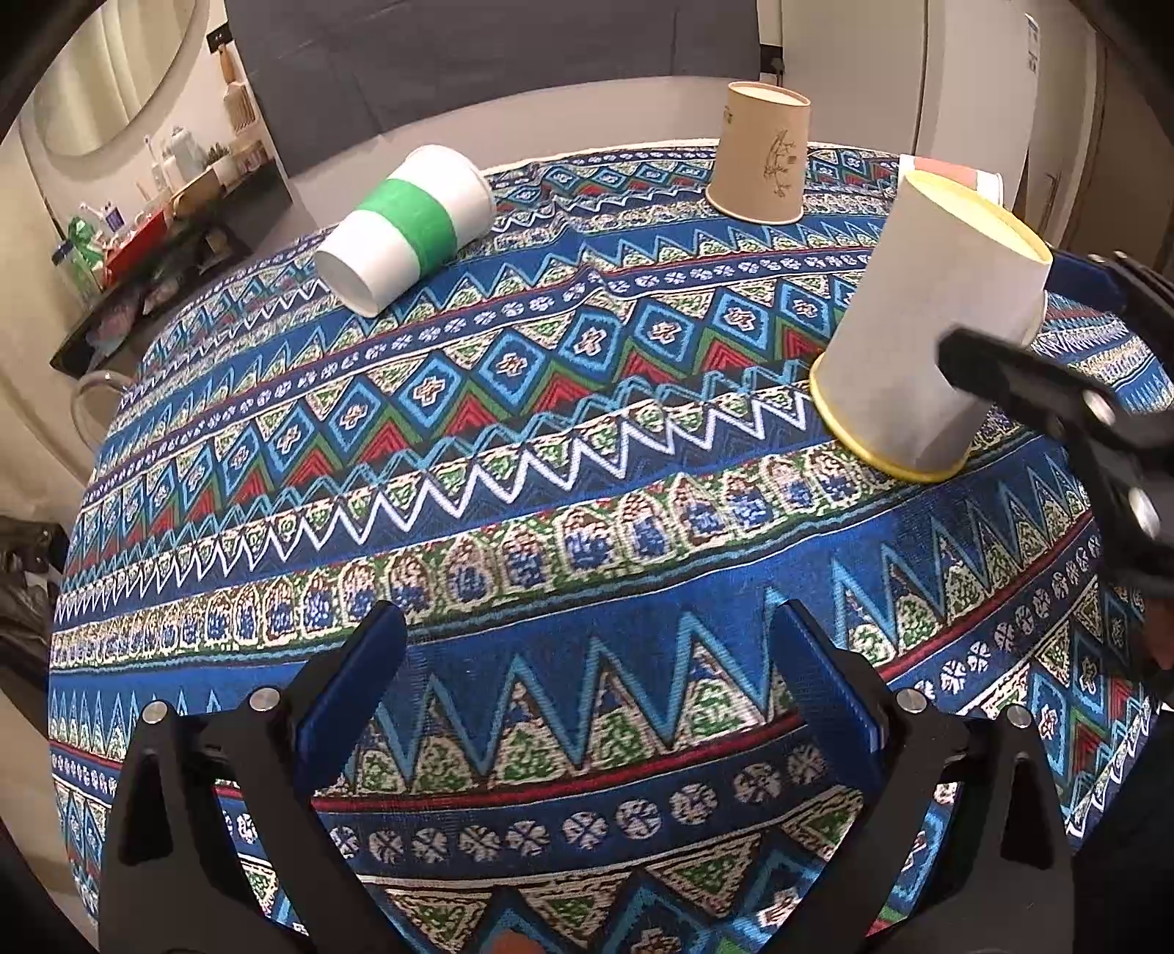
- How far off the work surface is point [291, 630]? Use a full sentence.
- Measured up from the work surface, point [291, 630] is at 0.0 cm.
